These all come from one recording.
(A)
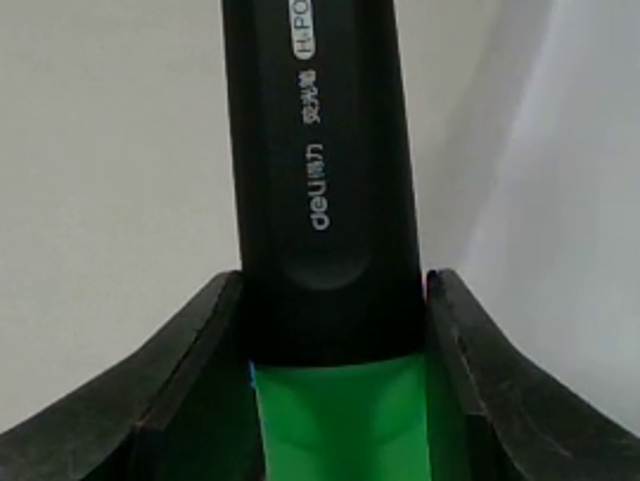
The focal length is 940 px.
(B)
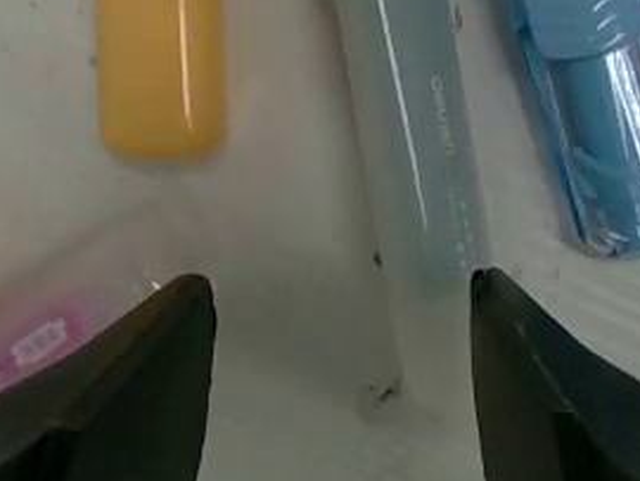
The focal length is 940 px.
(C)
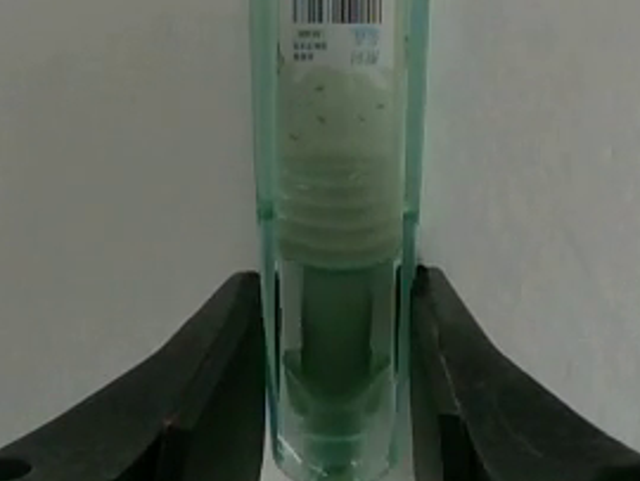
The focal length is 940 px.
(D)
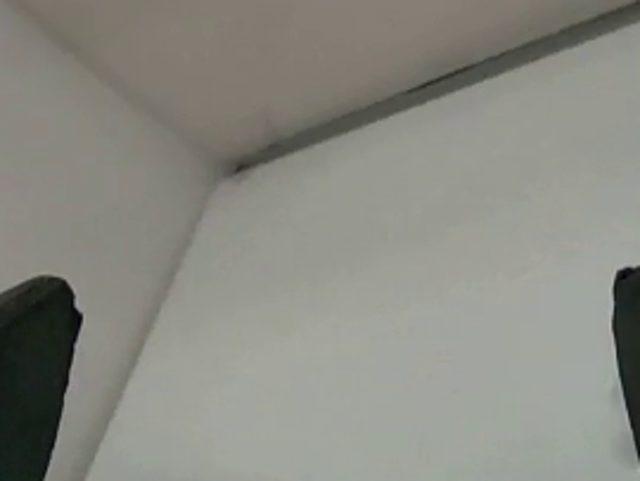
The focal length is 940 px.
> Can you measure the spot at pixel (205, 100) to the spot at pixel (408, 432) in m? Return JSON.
{"estimate_m": 0.528}
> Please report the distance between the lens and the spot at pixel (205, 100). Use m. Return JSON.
{"estimate_m": 1.068}
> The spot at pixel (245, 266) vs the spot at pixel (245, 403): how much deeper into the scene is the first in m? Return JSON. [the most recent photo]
{"estimate_m": 0.141}
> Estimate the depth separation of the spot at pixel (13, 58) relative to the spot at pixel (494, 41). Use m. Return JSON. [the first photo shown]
{"estimate_m": 0.104}
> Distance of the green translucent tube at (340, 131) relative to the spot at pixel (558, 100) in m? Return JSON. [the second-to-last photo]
{"estimate_m": 0.037}
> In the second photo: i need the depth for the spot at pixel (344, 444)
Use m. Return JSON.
{"estimate_m": 0.183}
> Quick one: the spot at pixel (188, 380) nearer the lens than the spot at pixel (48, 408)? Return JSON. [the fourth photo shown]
{"estimate": false}
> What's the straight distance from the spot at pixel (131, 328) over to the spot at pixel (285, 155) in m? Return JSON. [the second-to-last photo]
{"estimate_m": 0.048}
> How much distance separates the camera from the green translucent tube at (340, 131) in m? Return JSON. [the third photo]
{"estimate_m": 0.138}
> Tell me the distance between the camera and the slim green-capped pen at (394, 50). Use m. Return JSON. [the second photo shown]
{"estimate_m": 0.161}
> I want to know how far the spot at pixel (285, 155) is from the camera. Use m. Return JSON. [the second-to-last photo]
{"estimate_m": 0.141}
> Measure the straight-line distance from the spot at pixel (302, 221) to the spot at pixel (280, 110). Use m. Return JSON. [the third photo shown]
{"estimate_m": 0.017}
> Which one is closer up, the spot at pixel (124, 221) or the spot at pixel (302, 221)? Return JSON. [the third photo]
{"estimate": "spot at pixel (302, 221)"}
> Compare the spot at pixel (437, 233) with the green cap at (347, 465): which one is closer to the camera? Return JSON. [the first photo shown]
{"estimate": "green cap at (347, 465)"}
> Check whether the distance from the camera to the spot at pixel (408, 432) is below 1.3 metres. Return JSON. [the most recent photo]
{"estimate": true}
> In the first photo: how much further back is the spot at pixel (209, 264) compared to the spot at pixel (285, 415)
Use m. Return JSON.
{"estimate_m": 0.177}
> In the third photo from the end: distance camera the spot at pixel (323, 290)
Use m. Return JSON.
{"estimate_m": 0.180}
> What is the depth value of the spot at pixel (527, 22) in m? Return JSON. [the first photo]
{"estimate_m": 0.257}
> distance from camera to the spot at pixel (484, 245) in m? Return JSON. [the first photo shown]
{"estimate_m": 0.257}
